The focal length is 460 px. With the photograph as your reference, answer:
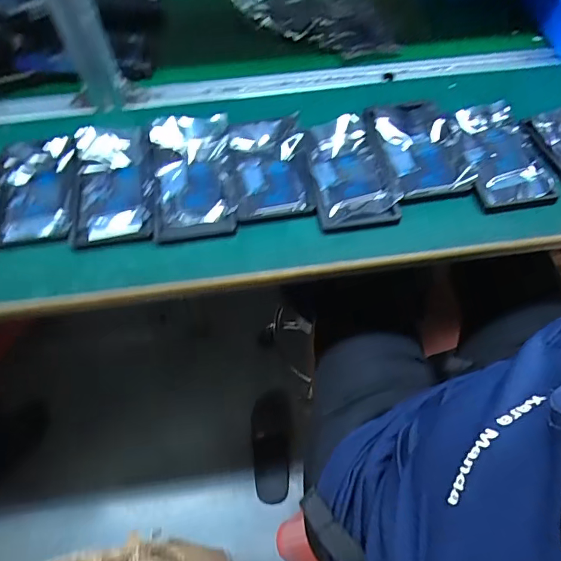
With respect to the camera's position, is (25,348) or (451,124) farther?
(25,348)

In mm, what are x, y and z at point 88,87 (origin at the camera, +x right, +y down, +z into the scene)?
(-258, -261, 617)

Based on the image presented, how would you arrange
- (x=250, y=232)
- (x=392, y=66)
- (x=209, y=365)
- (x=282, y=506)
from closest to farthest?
1. (x=250, y=232)
2. (x=392, y=66)
3. (x=282, y=506)
4. (x=209, y=365)

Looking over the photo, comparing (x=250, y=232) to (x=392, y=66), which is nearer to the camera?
(x=250, y=232)

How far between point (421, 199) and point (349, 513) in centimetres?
35.0

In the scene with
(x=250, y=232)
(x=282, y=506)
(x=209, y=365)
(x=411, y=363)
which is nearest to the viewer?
(x=250, y=232)

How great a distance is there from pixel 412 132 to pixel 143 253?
370mm

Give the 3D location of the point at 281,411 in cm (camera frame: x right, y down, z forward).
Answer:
(0.4, 32.0, 111.6)

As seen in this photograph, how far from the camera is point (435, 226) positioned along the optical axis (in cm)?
52.6

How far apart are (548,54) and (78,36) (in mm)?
650

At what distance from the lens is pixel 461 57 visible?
689 mm

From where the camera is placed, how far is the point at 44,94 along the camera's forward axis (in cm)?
66.7

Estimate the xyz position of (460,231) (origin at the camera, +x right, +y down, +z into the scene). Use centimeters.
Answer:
(20.5, -5.6, 52.0)

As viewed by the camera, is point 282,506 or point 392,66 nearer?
point 392,66

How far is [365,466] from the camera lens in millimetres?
460

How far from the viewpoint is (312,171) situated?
56.5cm

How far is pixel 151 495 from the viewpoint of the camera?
1046 mm

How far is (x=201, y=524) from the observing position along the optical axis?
3.303 ft

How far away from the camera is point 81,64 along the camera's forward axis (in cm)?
60.5

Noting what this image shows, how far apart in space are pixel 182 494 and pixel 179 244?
0.759m

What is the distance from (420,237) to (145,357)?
839mm

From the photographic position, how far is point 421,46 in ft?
2.347

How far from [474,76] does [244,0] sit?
379 mm
